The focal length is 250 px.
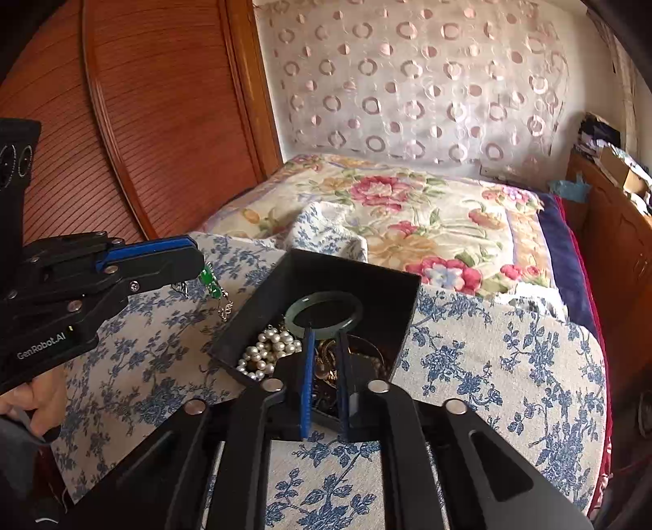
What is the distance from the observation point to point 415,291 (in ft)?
0.621

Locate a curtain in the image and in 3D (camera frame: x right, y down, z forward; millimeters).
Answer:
(408, 82), at (589, -1362, 1312)

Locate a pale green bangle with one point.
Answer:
(324, 312)

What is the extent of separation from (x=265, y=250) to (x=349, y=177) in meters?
0.946

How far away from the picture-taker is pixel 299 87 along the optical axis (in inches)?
64.39

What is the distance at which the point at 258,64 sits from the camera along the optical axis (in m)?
1.492

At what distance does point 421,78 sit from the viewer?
4.084 feet

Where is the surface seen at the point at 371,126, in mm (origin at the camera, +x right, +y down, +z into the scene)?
(363, -1150, 1686)

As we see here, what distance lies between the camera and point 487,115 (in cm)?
120.4

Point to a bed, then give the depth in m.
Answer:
(509,367), 0.169 m

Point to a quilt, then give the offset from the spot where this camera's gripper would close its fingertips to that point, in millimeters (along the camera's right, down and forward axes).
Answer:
(428, 220), offset (368, -230, 698)

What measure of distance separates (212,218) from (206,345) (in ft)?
2.547

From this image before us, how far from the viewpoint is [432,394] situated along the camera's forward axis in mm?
173

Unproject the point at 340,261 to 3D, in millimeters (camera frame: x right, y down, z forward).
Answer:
(14, -11, 218)

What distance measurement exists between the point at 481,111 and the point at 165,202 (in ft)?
6.416

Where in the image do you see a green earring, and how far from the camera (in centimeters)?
(212, 281), 13.3 centimeters

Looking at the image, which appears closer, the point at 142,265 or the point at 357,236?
the point at 142,265

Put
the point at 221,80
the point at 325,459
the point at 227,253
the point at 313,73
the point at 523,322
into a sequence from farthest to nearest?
1. the point at 313,73
2. the point at 221,80
3. the point at 227,253
4. the point at 523,322
5. the point at 325,459

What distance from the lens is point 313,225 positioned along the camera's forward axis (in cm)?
80.3

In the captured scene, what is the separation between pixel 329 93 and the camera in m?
1.604

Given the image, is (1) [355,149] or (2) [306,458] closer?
(2) [306,458]

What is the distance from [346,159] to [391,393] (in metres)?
1.369

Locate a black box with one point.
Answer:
(391, 302)
